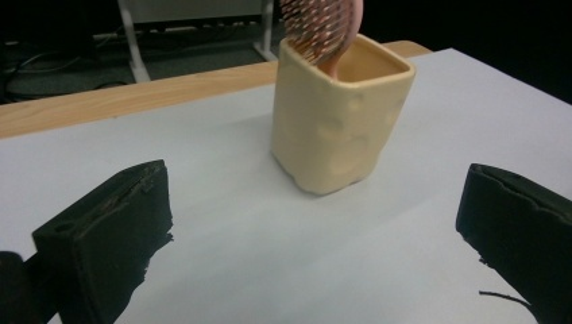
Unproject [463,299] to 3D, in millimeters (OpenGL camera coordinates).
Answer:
(126, -97, -204)

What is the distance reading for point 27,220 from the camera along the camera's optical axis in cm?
20.7

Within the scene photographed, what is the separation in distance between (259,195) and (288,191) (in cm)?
2.5

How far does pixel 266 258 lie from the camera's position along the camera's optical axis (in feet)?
0.69

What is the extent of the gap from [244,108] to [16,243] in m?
0.23

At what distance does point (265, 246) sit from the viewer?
21.5cm

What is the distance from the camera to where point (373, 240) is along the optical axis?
230mm

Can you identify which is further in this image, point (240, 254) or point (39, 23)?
point (39, 23)

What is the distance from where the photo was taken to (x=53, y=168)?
0.24 metres

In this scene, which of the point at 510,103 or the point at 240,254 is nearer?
the point at 240,254

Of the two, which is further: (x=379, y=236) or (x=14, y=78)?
(x=14, y=78)

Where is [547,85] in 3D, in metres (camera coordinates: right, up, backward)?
(0.535, 0.155, -0.591)

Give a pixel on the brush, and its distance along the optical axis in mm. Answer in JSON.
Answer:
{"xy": [317, 26], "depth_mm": 186}

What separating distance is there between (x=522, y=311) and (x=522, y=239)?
0.632 feet

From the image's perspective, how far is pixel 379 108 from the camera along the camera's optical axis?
204mm

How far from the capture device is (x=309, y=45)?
19.7cm

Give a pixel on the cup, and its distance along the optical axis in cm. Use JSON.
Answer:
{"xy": [337, 122], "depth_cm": 19.5}

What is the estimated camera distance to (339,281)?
0.665ft

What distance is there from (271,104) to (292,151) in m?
0.13
